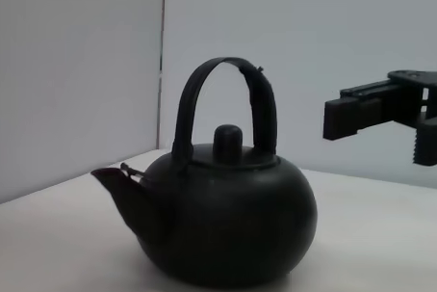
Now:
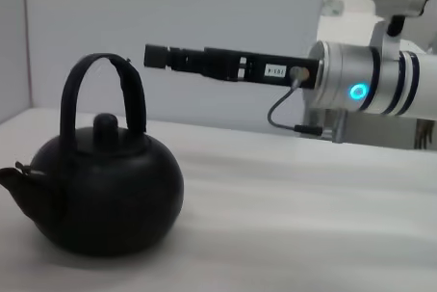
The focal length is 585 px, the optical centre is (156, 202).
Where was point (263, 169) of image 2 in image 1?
[414, 214]
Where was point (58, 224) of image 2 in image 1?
[164, 242]
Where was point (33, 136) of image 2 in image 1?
hidden
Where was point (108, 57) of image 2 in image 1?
[236, 63]
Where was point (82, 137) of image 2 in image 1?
[200, 149]
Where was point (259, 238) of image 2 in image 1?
[411, 285]
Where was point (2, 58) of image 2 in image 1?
[129, 92]
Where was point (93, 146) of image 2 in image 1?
[212, 158]
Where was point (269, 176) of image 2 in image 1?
[423, 222]
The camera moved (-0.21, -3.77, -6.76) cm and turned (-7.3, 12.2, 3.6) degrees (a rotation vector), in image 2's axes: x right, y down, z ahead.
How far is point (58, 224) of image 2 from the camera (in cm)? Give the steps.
Same point in image 1: (164, 242)
Lens distortion: small
With the camera's turn undone = (164, 242) rotated by (7.3, -12.2, -3.6) degrees = (38, 171)
Disparity in y = 171 - 224 = -53 px
Pixels from centre = 171 - 202 = -31 px
Depth = (focal length * move down - pixels from centre * move ahead) / disparity = (585 * (-3.77) - (-31) * (-6.76)) / (-53) = (-2205.45 - 209.56) / (-53) = -2415.01 / (-53) = 45.6 cm
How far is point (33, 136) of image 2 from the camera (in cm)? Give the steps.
Same point in image 1: hidden, so can't triangulate
Estimated depth ~ 76.0 cm
